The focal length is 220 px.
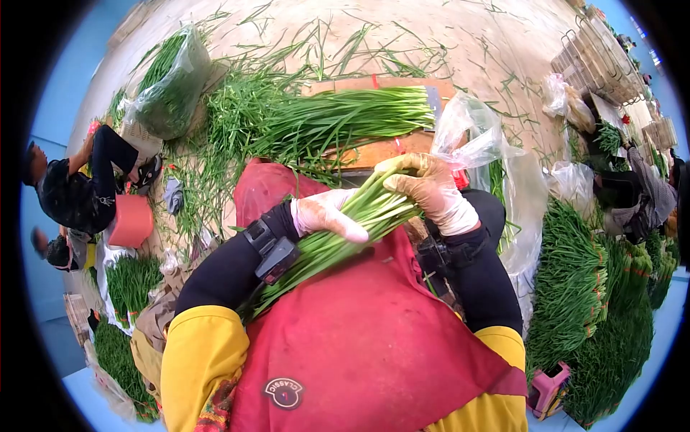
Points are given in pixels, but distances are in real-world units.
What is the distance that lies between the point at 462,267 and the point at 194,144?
1279 millimetres

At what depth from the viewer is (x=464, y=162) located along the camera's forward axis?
48.4 centimetres

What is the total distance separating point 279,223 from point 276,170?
20.4cm

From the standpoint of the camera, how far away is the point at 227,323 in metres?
0.201

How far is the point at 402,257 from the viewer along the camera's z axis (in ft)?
1.229

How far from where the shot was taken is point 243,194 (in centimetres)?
41.7

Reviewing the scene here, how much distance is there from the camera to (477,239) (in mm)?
271

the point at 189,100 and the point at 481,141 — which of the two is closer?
the point at 481,141

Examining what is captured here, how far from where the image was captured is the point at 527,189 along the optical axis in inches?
24.34

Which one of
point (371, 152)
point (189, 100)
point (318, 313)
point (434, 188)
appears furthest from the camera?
point (189, 100)

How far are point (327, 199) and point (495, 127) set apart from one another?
536mm

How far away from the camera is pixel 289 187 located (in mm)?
438

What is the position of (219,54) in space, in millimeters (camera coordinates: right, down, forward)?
(-920, -1062, 936)

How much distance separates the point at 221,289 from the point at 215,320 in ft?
0.230

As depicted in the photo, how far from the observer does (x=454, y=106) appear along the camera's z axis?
560 millimetres

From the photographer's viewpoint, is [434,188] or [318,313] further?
[434,188]

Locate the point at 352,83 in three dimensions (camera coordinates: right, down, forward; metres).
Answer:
(-0.022, -0.418, 0.606)

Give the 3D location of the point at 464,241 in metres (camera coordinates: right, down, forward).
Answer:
(0.143, 0.034, 0.277)

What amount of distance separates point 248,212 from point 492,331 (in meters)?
0.477

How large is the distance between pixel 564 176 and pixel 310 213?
122.9cm

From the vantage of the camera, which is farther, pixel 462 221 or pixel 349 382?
pixel 462 221

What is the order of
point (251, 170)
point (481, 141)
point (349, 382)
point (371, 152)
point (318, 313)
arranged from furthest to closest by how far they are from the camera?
point (371, 152) → point (481, 141) → point (251, 170) → point (318, 313) → point (349, 382)

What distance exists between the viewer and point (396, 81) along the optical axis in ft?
2.013
